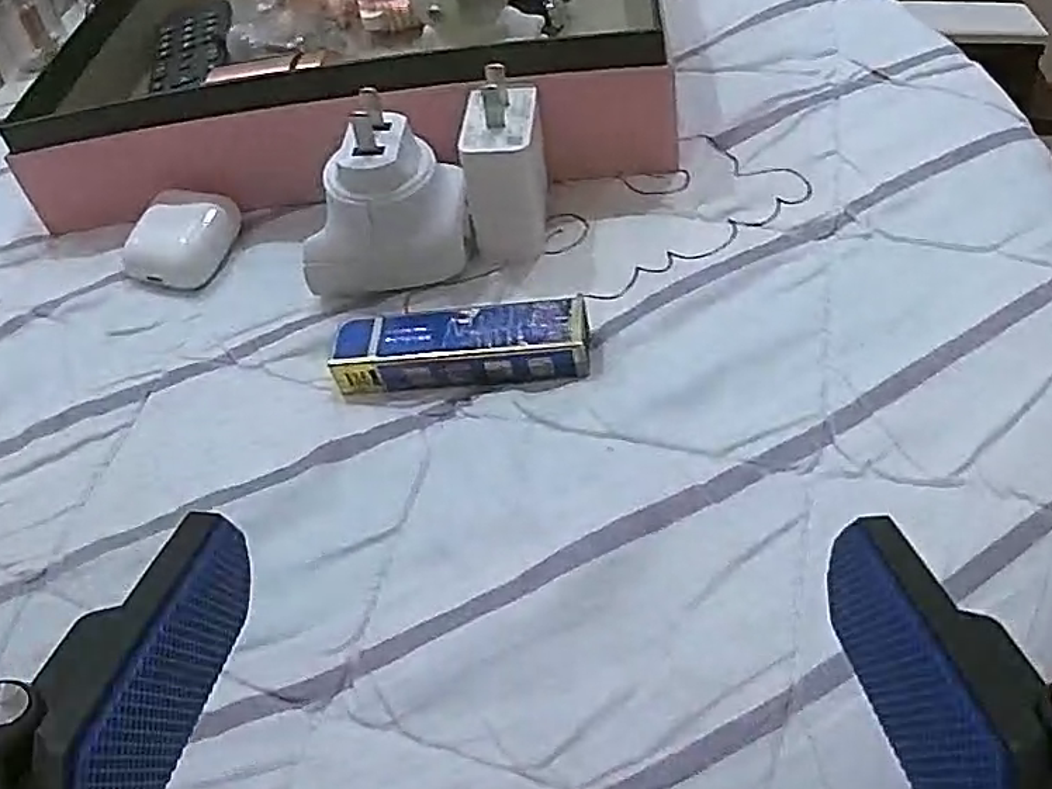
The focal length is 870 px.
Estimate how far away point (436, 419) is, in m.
0.256
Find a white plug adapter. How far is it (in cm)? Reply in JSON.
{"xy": [387, 221], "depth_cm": 28.0}
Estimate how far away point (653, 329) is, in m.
0.269
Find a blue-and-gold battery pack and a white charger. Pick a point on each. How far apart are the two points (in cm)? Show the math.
Blue-and-gold battery pack: at (457, 345), depth ≈ 26.0 cm
White charger: at (499, 172), depth ≈ 27.7 cm
Difference in the image plane ≈ 5.6 cm
Depth difference = 27.7 − 26.0 = 1.7 cm
Distance = √(difference in the image plane² + depth difference²) = √(5.6² + 1.7²) = 5.9 cm
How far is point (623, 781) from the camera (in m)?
0.174
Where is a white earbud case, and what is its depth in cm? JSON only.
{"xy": [183, 235], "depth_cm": 31.1}
